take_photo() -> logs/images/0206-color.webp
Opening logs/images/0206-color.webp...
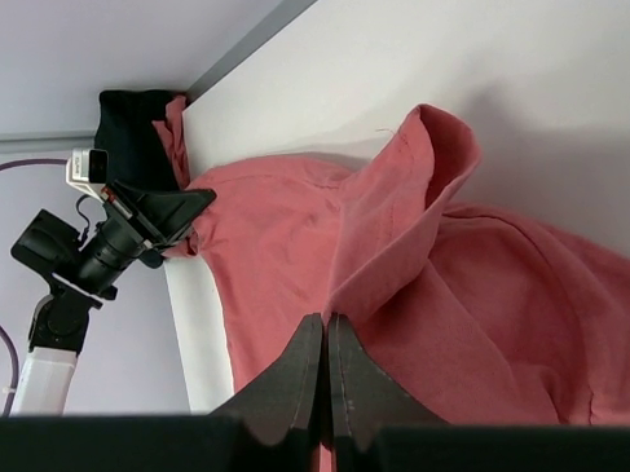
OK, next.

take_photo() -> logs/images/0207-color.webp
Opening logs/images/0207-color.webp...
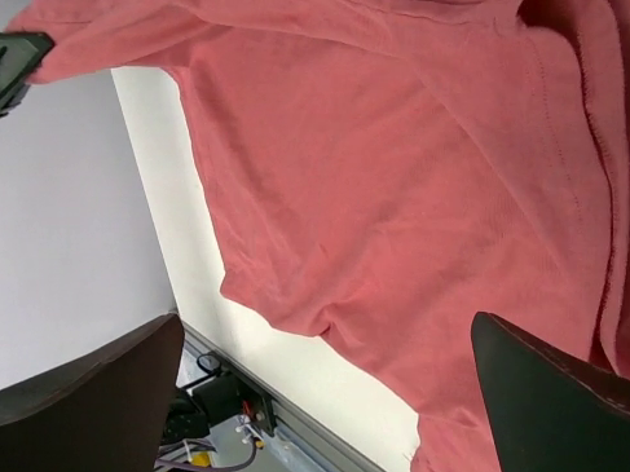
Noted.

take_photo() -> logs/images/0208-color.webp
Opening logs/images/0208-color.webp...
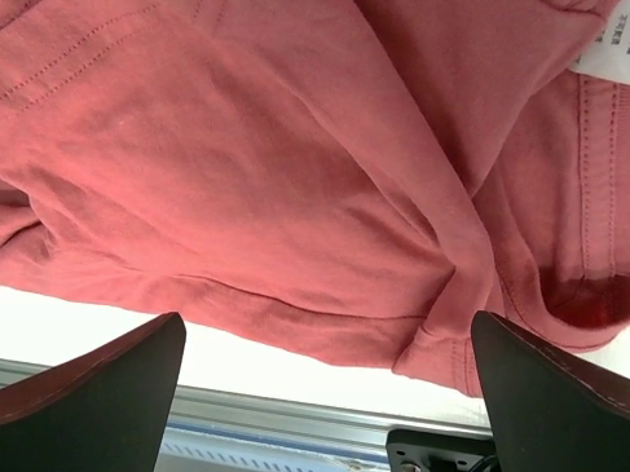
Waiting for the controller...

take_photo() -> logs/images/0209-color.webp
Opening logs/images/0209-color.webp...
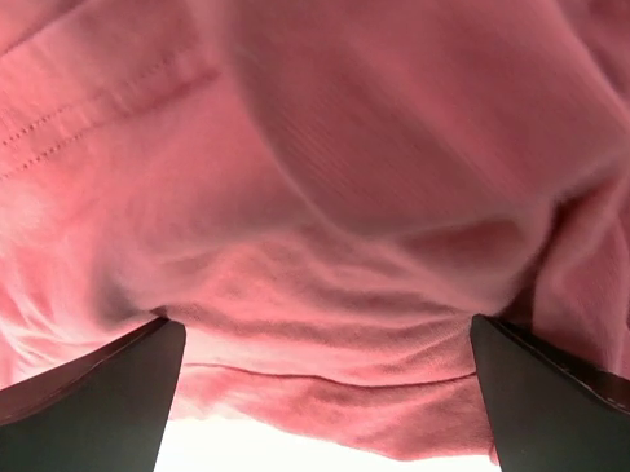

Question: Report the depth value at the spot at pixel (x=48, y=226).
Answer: ~0.162 m

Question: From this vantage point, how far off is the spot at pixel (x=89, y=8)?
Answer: ~0.131 m

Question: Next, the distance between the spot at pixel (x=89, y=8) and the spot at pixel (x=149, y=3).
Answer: ~0.018 m

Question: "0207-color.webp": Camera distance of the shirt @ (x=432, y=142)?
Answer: ~0.297 m

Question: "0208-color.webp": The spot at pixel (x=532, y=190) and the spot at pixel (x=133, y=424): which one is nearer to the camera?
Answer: The spot at pixel (x=133, y=424)

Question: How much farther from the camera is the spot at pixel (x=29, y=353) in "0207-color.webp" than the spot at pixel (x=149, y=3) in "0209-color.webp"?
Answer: 0.731 m

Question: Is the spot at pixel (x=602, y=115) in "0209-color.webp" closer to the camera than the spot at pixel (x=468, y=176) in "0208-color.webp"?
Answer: Yes

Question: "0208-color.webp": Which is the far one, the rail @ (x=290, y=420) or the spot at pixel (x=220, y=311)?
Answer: The rail @ (x=290, y=420)

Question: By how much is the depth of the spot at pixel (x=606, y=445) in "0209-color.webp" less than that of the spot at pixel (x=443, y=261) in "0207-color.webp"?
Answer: 0.239 m

